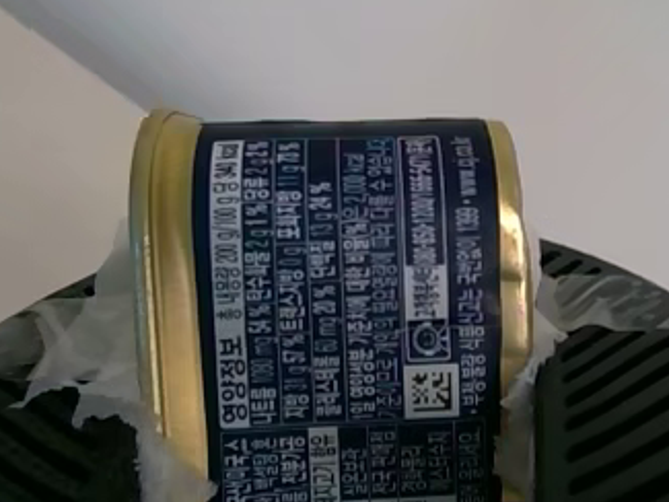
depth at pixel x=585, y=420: 87 millimetres
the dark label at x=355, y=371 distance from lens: 100 millimetres
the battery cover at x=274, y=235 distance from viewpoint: not visible
